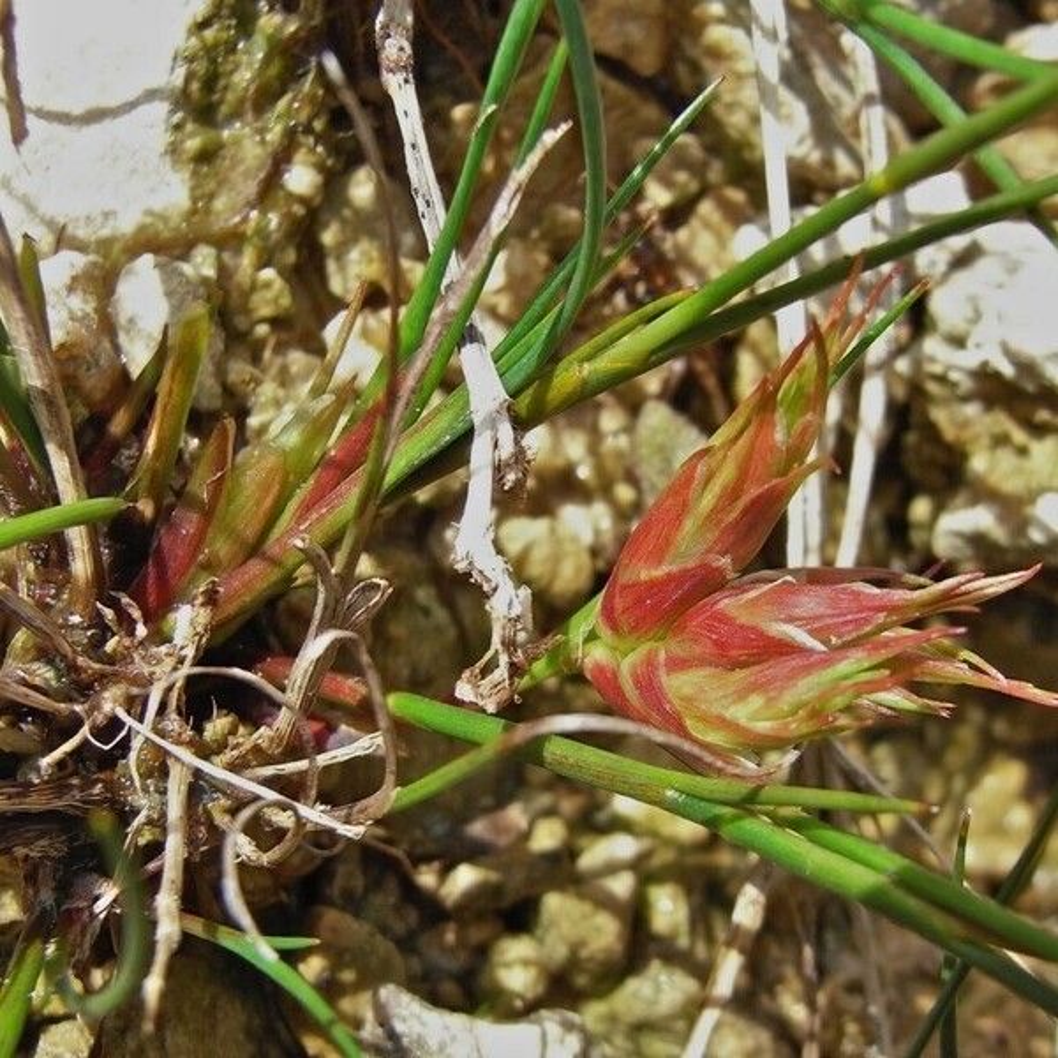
**Question:** Distance of the green grass blade at <621, 767> relative to the white dry stalk at <884, 348>? Use centimetres.
**Answer:** 2.2 cm

**Question:** Give the depth of the green grass blade at <621, 767> relative to the camera. Use centimetres.
**Answer:** 4.6 cm

**Question:** For the log: distance between the spot at pixel <159, 115> and the spot at pixel <117, 268>? Use centimetres.
**Answer:** 0.5 cm

**Question:** Estimate how far the spot at pixel <542, 341> lies from the light colored rock at <81, 327> in the physical scene. Use centimetres.
**Answer:** 1.3 cm

